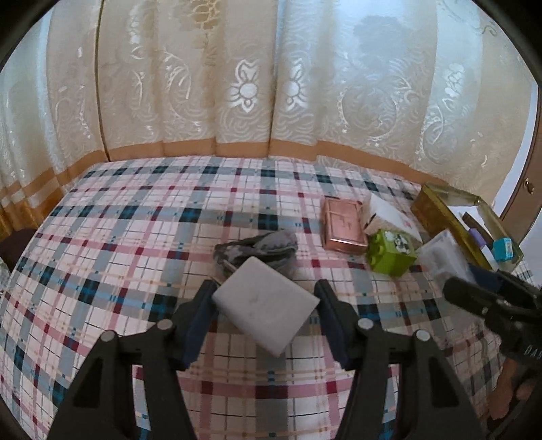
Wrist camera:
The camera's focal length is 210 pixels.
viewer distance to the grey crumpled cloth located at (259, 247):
15.1 cm
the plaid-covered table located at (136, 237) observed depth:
18.4 cm
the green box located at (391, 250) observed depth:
16.2 cm
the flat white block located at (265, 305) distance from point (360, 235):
13.7 cm
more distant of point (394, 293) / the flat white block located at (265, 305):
Point (394, 293)
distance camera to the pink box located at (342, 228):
19.7 cm
